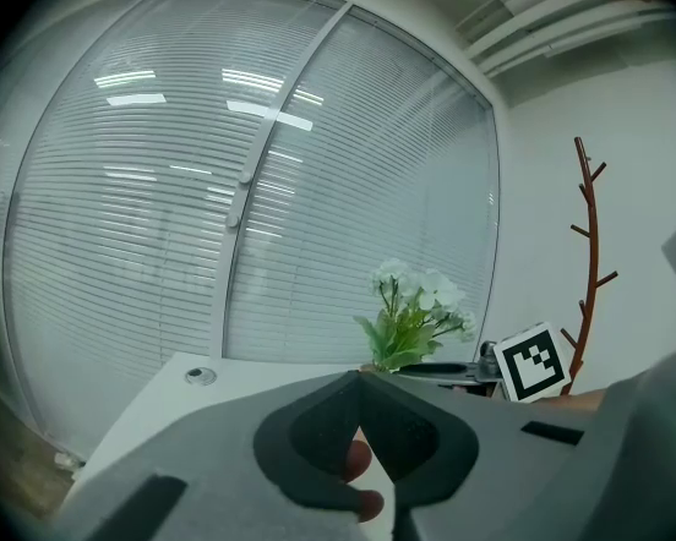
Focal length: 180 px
- camera range to the spot at (341, 279): 20.3 inches
- camera range to the spot at (436, 262): 24.6 inches
- camera range to the spot at (284, 235): 18.3 inches
- camera range to the spot at (214, 255): 15.9 inches
- camera range to the spot at (322, 250): 19.6 inches
- camera range to the spot at (217, 157): 15.3 inches
